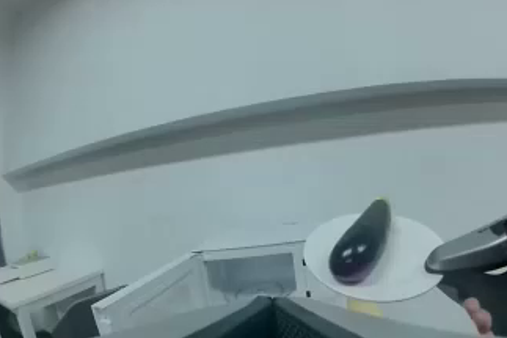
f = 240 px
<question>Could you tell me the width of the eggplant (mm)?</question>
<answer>approximately 40 millimeters</answer>
